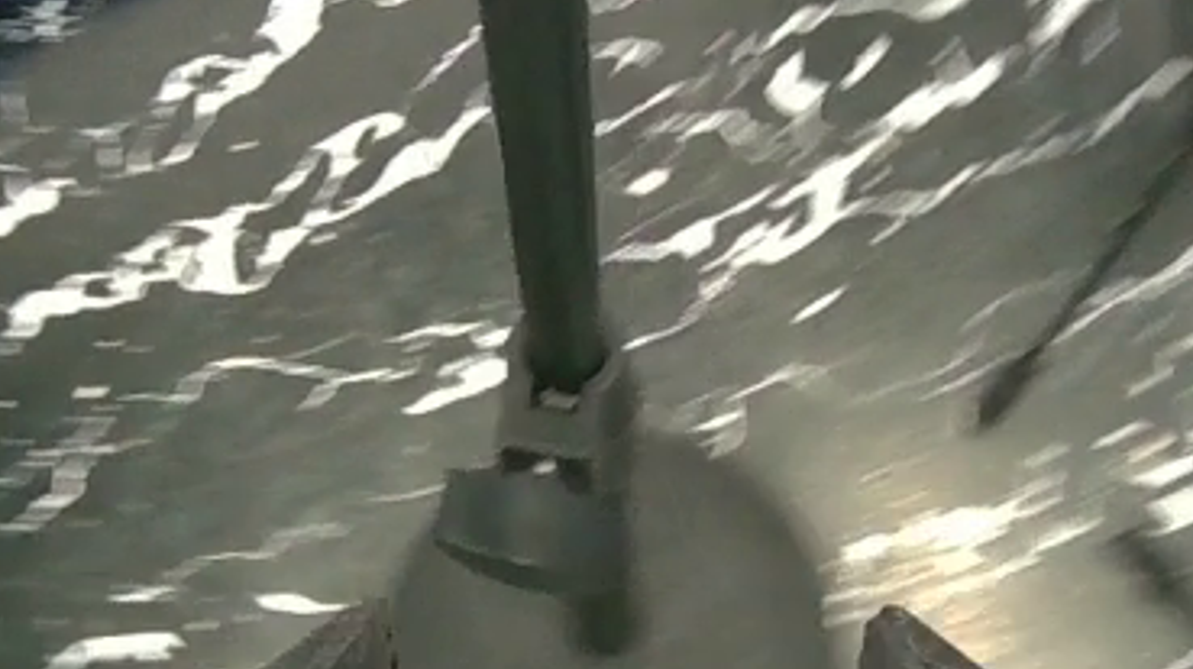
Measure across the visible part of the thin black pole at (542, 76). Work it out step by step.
Actual size ≈ 1.0 cm
Edges: (491, 81), (587, 73)
Apparent size = √((587 − 491)² + (81 − 73)²) = 96 px
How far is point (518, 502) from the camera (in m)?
0.19
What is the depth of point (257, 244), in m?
0.37
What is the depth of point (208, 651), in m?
0.36
